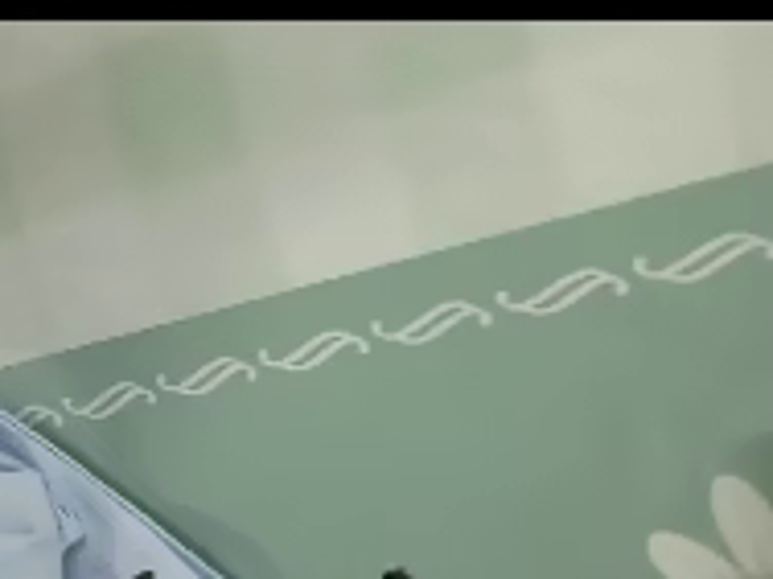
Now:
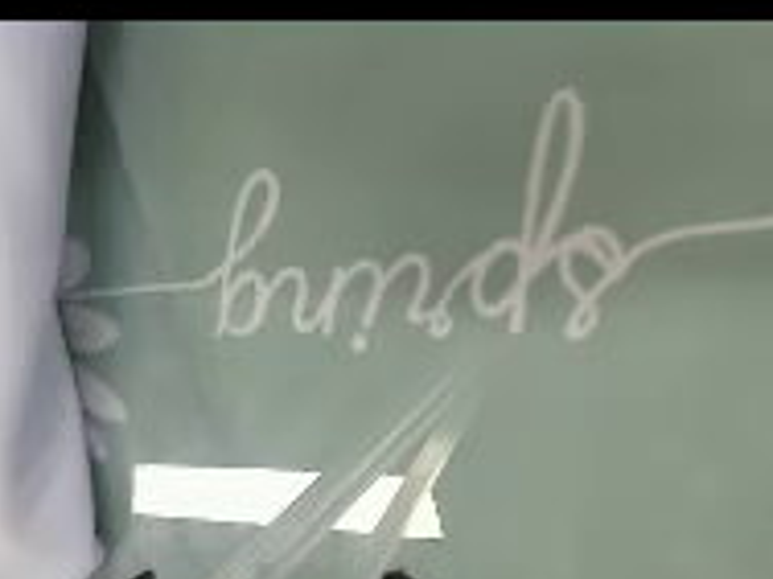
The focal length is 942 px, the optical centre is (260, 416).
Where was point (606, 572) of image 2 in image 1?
out of view
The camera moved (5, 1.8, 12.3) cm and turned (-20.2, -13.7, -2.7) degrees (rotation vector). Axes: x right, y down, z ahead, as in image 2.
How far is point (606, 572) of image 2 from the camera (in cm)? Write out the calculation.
Same point in image 1: out of view, so can't triangulate
Depth ≈ 21.3 cm
